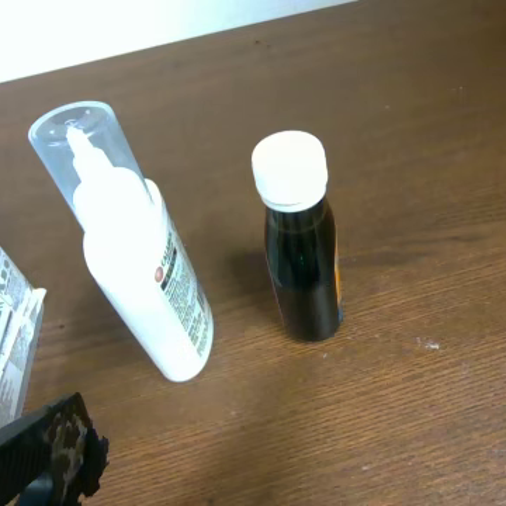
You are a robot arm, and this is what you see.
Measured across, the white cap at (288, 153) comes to 2.8 centimetres.
